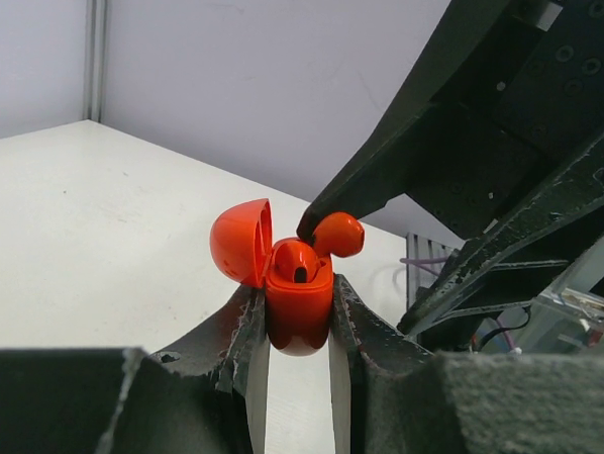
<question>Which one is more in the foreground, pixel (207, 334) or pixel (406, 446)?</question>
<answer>pixel (406, 446)</answer>
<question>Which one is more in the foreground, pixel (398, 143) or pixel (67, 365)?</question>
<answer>pixel (67, 365)</answer>
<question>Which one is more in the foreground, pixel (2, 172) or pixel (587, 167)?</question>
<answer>pixel (587, 167)</answer>
